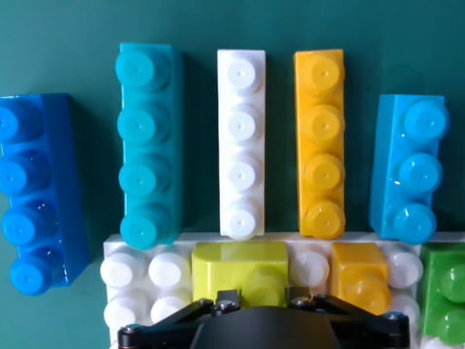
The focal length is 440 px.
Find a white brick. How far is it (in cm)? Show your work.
Location: (241, 143)
Edge pixels: (241, 49), (241, 238)
Apparent span = 238 - 49 = 189 px
Physical span ~ 12.2 cm
Distance from the camera = focal length * physical span / apparent span = 440 * 12.2 / 189 = 28.4 cm
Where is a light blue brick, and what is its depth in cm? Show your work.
Location: (408, 170)
Edge pixels: (401, 240), (415, 96)
Apparent span = sqrt((415 - 401)**2 + (240 - 96)**2) = 145 px
Physical span ~ 9.0 cm
Distance from the camera = focal length * physical span / apparent span = 440 * 9.0 / 145 = 27.3 cm
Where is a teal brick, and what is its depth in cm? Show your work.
Location: (148, 145)
Edge pixels: (148, 45), (148, 247)
Apparent span = 247 - 45 = 202 px
Physical span ~ 12.0 cm
Distance from the camera = focal length * physical span / apparent span = 440 * 12.0 / 202 = 26.1 cm
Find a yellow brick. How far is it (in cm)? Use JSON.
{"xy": [240, 271], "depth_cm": 25.0}
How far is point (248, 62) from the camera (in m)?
0.268
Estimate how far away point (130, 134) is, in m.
0.257
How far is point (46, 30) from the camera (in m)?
0.300
